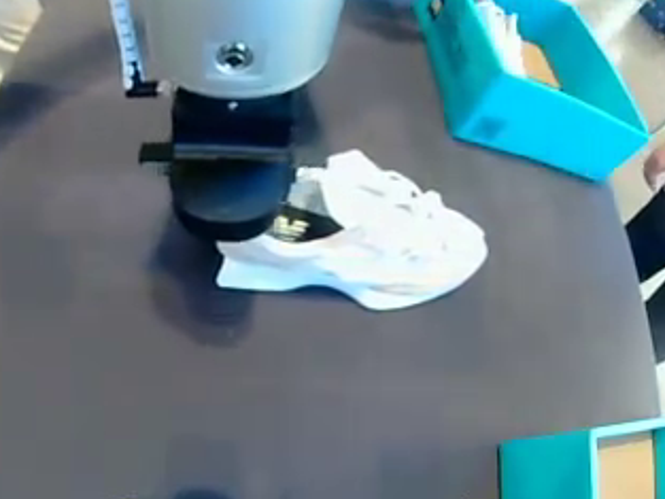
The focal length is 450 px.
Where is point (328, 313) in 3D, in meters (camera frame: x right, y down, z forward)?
(-0.004, 0.063, 0.442)

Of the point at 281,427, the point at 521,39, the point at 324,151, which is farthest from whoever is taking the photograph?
the point at 521,39

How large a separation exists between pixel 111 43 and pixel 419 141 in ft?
1.507

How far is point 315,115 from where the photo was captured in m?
0.560

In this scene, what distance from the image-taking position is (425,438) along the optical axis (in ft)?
1.342

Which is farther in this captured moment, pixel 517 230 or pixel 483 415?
pixel 517 230

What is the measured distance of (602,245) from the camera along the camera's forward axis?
0.612 metres

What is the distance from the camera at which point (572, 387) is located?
0.484m

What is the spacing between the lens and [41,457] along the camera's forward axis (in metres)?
0.309

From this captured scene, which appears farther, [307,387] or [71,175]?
[71,175]

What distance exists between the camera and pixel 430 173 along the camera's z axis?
1.852ft

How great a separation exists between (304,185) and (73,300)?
0.249 m

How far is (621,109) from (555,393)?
49.0cm

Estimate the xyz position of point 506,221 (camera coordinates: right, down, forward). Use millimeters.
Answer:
(230, -45, 565)

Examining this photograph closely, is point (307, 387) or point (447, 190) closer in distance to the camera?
point (307, 387)

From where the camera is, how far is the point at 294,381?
15.87 inches

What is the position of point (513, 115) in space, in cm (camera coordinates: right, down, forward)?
(24.2, -19.2, 55.8)

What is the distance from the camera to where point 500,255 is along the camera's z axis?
536 millimetres

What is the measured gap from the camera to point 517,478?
384mm

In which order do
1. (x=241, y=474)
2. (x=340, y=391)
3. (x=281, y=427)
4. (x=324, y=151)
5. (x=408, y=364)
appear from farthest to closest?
(x=324, y=151) → (x=408, y=364) → (x=340, y=391) → (x=281, y=427) → (x=241, y=474)

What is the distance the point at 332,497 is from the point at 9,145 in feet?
1.808

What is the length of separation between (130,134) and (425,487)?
0.508 metres

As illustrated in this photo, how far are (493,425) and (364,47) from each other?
566 mm
